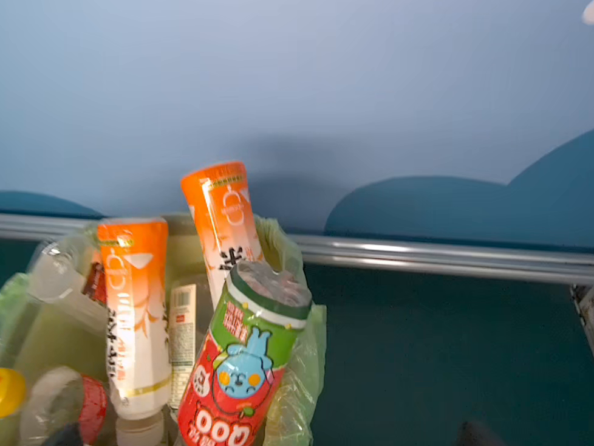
In the approach direction, what's the distance between the fingertips and the red-and-green-labelled bottle at column 237, row 375 in cm?
13.2 cm

Which way is the red-and-green-labelled bottle at column 237, row 375, left or right of the gripper jaws?
Left

